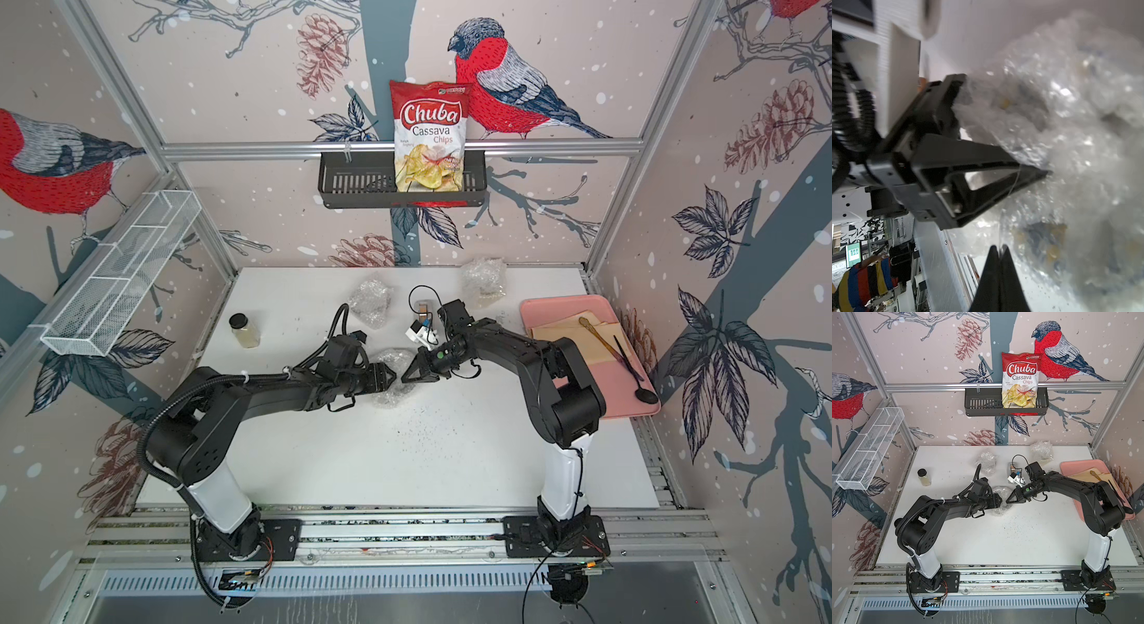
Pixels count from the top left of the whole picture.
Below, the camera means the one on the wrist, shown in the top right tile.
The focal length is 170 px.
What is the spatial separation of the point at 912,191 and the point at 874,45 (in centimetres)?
7.8

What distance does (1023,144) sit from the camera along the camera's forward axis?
9.0cm

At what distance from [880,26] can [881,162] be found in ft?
0.199

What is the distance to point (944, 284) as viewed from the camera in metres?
0.491

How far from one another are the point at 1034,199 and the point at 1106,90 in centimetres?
6.9

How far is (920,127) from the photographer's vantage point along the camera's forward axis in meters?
0.122

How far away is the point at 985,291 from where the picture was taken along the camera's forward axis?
65 mm

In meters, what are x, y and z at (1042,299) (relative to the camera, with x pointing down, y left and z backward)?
(0.142, -0.058, -0.183)

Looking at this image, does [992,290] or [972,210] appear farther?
[972,210]

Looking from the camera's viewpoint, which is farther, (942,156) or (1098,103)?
(942,156)

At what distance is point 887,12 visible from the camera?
0.078m

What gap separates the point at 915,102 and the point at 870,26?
54mm

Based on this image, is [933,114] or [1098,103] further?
[933,114]

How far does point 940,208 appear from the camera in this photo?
0.113 metres

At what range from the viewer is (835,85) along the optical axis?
0.300 feet

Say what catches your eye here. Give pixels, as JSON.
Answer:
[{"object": "bowl", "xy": [1045, 237]}]

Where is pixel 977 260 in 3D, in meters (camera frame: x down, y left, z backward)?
(0.172, 0.018, -0.314)

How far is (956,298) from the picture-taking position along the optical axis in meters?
0.420
